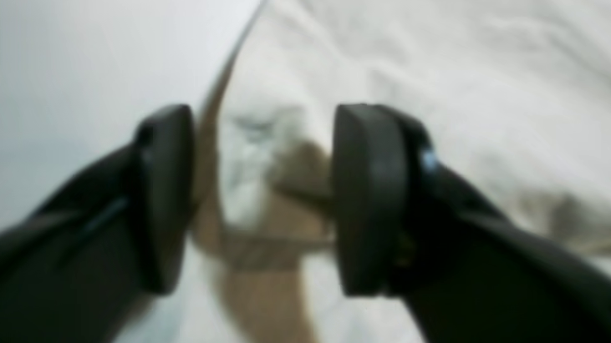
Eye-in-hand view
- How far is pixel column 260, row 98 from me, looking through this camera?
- around 14.5 cm
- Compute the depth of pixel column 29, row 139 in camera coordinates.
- around 13.1 cm
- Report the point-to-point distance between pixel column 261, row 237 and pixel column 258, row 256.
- around 0.6 cm
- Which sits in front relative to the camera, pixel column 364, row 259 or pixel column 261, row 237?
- pixel column 364, row 259
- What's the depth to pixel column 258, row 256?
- around 14.2 cm
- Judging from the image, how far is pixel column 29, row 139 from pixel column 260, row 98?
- around 7.2 cm
